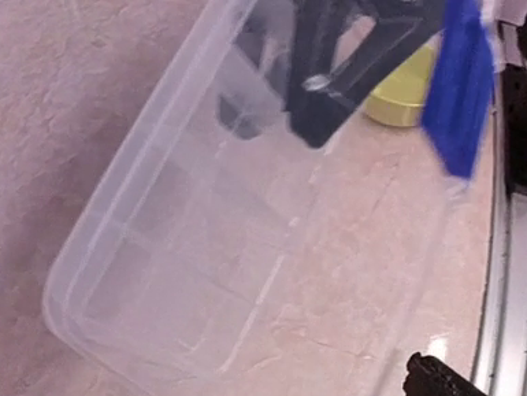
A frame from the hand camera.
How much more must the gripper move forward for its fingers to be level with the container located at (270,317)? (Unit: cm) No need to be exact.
19 centimeters
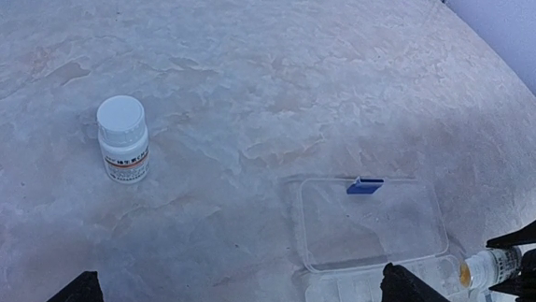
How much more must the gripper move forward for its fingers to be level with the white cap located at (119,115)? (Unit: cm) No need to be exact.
11 centimeters
